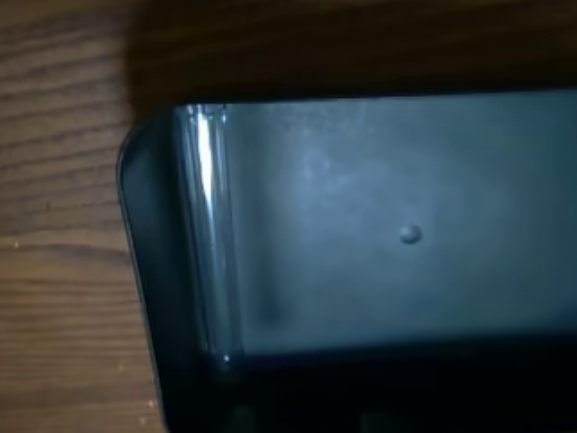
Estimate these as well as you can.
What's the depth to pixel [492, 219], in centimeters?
21.2 centimeters or so.
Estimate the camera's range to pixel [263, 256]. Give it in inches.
Its depth is about 8.3 inches.
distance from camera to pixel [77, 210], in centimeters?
That's 20.3 centimeters.
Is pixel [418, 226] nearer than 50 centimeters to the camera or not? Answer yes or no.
yes
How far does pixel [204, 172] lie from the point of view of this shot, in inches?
Approximately 7.6 inches.
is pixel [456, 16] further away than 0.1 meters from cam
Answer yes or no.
yes
